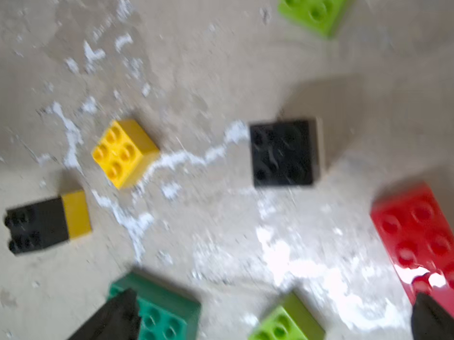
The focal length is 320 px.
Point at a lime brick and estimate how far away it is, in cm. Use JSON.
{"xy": [287, 339], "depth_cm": 18.3}
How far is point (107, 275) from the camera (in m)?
0.253
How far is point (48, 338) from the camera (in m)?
0.277
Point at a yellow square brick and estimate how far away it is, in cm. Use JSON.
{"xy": [127, 151], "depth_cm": 21.3}
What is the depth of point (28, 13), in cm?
27.2
